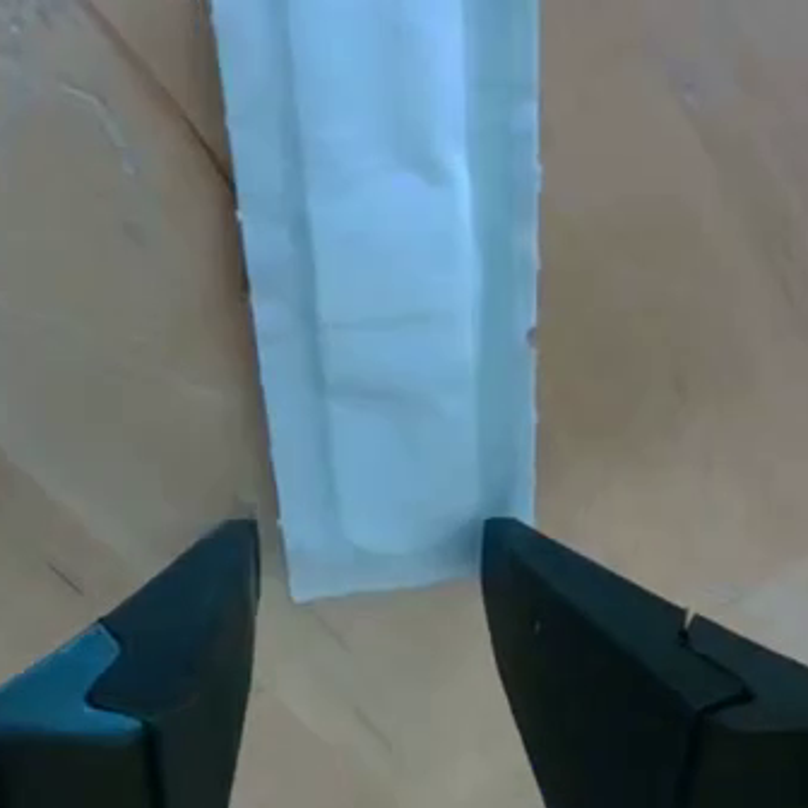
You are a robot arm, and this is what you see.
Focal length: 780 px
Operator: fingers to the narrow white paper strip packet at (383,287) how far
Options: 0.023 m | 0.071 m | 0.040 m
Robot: 0.040 m
